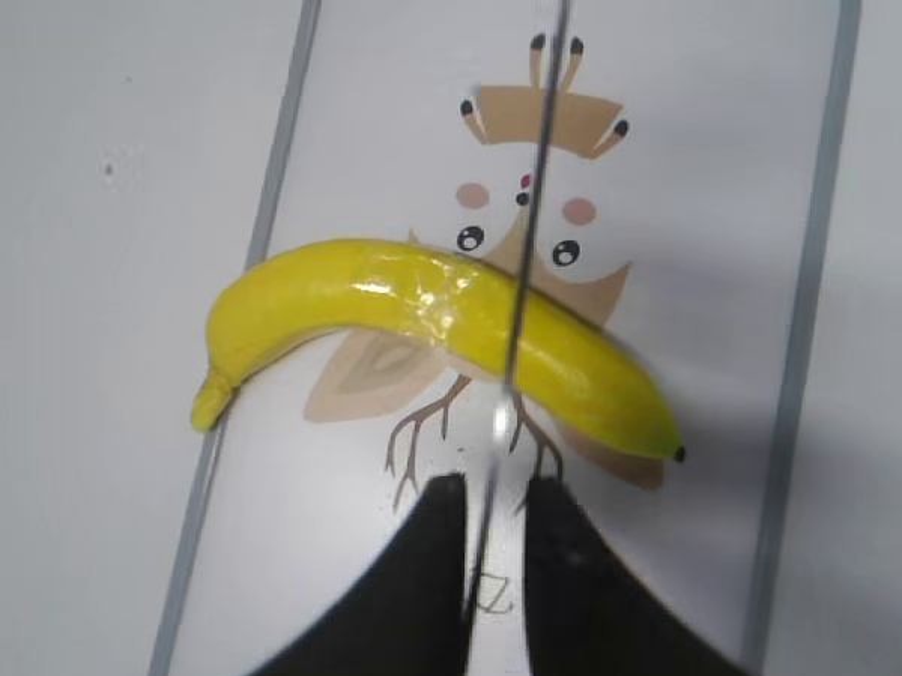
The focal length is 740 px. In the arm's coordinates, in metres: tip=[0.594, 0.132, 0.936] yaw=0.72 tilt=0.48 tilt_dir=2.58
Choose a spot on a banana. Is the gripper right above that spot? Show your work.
Banana: at (378, 293)
Going straight down, the gripper lands at: (554, 470)
Gap right in the image ≈ -0.059 m
Gap up in the image ≈ 0.063 m
Image right, in the arm's axes = (cos(yaw), sin(yaw)) = (cos(0.72), sin(0.72)) = (0.752, 0.659)
Image up, in the arm's axes = (-sin(yaw), cos(yaw)) = (-0.659, 0.752)
Move = gap right × image right + gap up × image up = -0.059 × (0.752, 0.659) + 0.063 × (-0.659, 0.752) = (-0.086, 0.008) m
Goal = tip + move = (0.594, 0.132) + (-0.086, 0.008) = (0.508, 0.140) m
Length of the move = √((-0.086)² + 0.008²) = 0.086 m
Lined up (within 0.02 m)? 0.086 ≥ 0.02, so no
